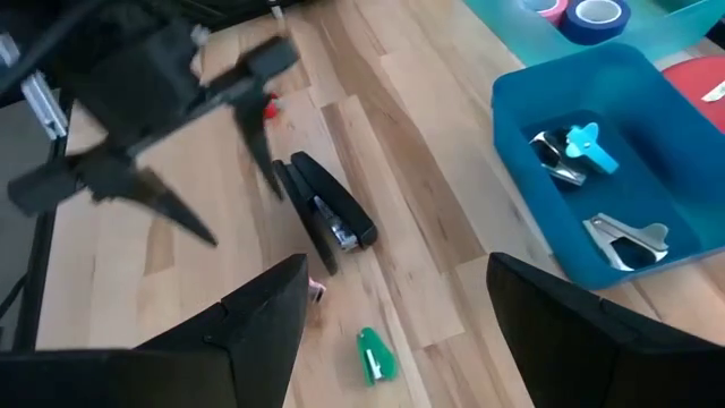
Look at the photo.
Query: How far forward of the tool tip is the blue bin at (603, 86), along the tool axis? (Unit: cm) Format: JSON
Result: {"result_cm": 26}
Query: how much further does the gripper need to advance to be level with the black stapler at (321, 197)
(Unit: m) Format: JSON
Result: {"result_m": 0.22}
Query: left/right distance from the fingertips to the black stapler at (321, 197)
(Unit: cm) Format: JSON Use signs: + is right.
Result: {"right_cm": -6}
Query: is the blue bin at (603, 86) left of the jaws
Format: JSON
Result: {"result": false}
